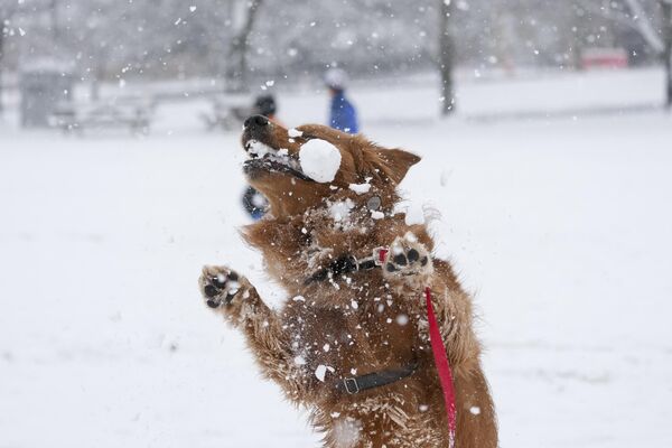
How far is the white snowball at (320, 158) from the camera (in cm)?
318.8
